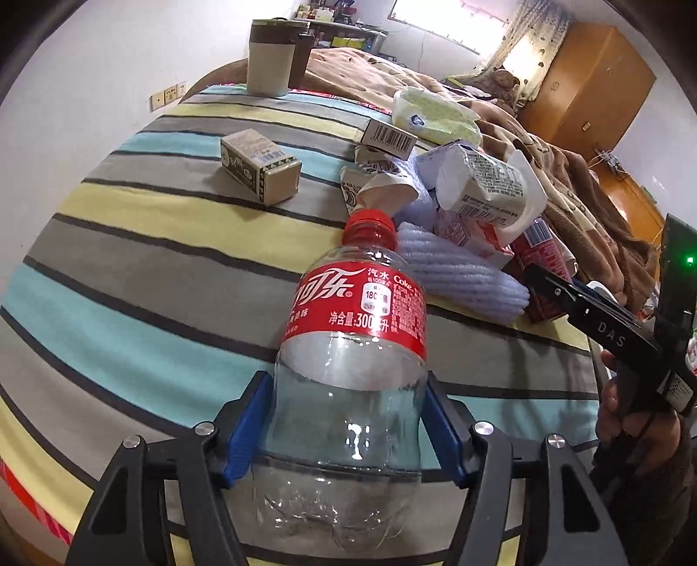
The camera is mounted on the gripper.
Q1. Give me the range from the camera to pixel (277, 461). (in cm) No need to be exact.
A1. 7 centimetres.

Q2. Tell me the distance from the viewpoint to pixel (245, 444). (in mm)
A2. 73 millimetres.

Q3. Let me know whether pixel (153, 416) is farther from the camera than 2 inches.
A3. Yes.

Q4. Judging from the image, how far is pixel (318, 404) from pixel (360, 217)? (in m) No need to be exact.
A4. 0.10 metres.

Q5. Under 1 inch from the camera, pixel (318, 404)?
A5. No.

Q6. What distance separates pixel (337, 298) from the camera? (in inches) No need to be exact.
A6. 4 inches.

